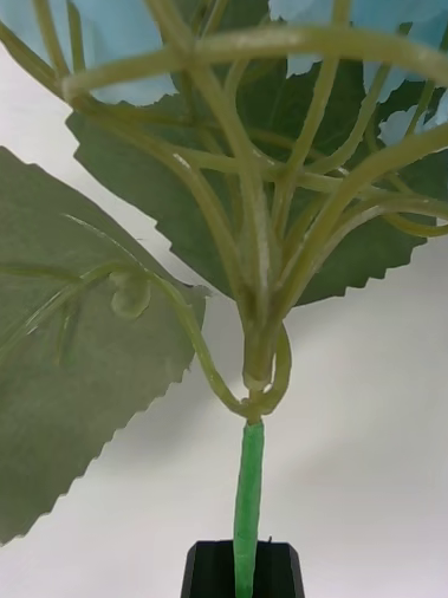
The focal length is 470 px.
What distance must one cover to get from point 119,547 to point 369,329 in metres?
0.133

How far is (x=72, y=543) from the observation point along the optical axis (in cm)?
18.4

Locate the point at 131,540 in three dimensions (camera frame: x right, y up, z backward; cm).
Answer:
(-3.7, -9.8, -18.4)

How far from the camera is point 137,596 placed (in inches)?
7.46

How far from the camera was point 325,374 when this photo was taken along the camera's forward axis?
17.2cm

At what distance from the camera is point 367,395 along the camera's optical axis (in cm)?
17.4

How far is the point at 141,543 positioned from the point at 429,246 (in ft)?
0.529

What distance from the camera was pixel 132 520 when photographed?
0.182 m

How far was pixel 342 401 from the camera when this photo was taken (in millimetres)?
175

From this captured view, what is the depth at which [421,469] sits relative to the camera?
0.593 feet

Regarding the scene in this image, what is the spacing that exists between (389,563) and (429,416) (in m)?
0.069

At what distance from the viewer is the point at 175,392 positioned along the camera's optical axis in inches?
6.78

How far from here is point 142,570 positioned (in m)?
0.187

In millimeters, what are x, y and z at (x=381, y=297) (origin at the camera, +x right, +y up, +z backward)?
(58, 1, -167)

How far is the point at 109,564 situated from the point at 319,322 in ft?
0.431

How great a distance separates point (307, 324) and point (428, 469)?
0.081 m

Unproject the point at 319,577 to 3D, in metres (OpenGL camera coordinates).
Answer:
(0.041, -0.119, -0.189)

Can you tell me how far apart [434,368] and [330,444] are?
0.050 metres
